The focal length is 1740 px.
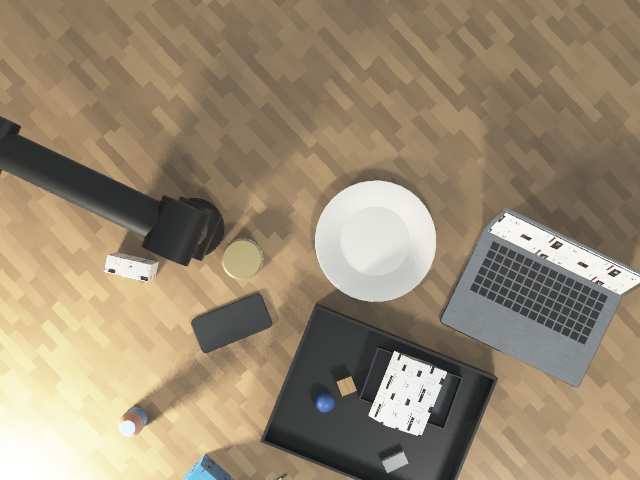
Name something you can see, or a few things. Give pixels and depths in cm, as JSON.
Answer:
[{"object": "bottle", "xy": [132, 421], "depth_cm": 347.1}, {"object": "can", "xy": [242, 259], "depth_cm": 357.6}]

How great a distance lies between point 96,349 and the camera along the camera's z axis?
3.615m

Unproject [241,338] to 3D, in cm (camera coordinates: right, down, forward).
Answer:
(-16.2, 20.4, 360.7)

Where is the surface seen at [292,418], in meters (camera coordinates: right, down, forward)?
(-0.057, 0.370, 3.615)

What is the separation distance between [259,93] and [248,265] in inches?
14.04

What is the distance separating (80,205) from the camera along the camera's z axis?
10.468 ft

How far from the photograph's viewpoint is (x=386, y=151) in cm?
360.6

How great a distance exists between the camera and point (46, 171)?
10.445 feet

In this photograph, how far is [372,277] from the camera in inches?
141.98

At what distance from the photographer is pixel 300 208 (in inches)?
142.06

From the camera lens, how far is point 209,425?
361.9cm

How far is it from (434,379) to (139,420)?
1.975 feet

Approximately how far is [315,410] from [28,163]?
2.742ft

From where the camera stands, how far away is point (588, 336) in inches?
141.81

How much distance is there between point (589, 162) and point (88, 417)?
1.164m
